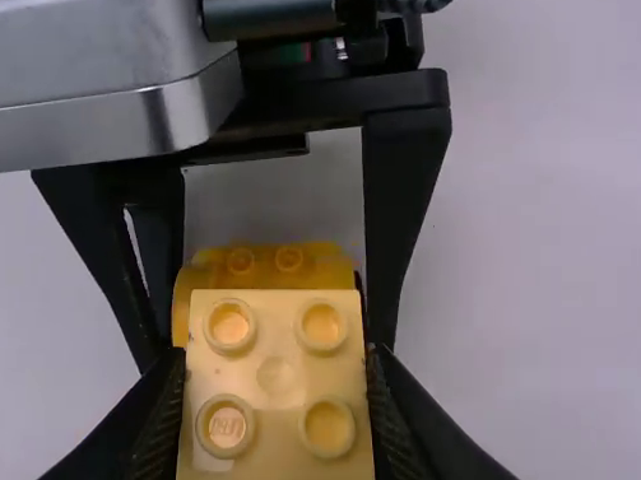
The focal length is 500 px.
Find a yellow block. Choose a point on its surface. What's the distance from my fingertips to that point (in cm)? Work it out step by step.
Where the fingertips would meet: pixel (275, 373), depth: about 9.5 cm
Yellow block: pixel (274, 408), depth: about 8.3 cm
Forward = object depth - fingertip depth = 8.3 - 9.5 = -1.2 cm
Right of the fingertips: about 0.0 cm
Down from the fingertips: about 0.1 cm
Straight-line distance = sqrt(forward^2 + right^2 + down^2) = sqrt((-1.2)^2 + 0.0^2 + 0.1^2) = 1.2 cm
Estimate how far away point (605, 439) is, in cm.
14.8
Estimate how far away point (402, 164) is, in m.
0.119
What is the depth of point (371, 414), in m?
0.084
